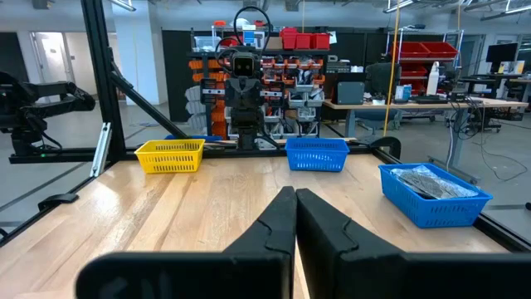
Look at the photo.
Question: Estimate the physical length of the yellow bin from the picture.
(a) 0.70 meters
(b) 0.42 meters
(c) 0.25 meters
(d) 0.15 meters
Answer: d

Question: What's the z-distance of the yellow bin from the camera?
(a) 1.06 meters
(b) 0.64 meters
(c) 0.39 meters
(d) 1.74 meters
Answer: b

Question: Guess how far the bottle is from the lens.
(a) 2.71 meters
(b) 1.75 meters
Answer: a

